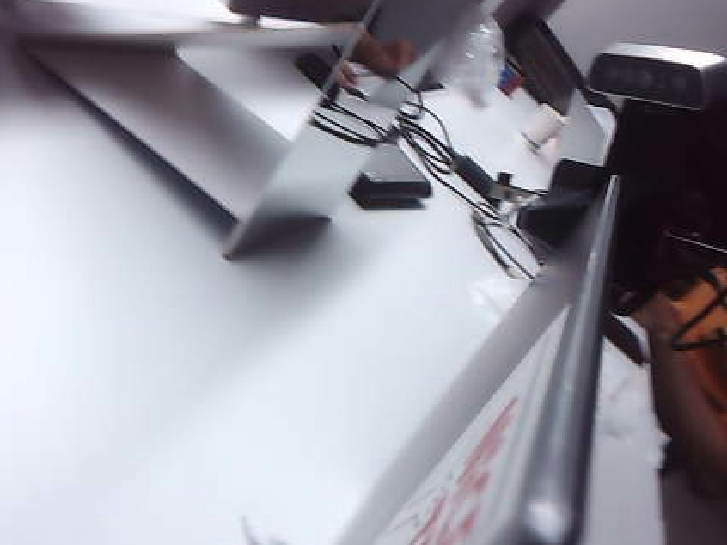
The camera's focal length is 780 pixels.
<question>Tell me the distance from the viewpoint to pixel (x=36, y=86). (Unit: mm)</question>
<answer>535 millimetres</answer>
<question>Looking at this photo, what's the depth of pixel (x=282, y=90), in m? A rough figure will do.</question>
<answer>0.87 metres</answer>
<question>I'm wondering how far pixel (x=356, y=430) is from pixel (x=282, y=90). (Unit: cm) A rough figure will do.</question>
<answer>49 centimetres</answer>
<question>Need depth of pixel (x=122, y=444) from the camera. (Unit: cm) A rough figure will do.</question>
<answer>36 centimetres</answer>
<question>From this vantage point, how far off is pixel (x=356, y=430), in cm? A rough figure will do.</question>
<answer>50 centimetres</answer>
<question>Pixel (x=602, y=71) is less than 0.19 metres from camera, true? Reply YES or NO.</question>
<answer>NO</answer>
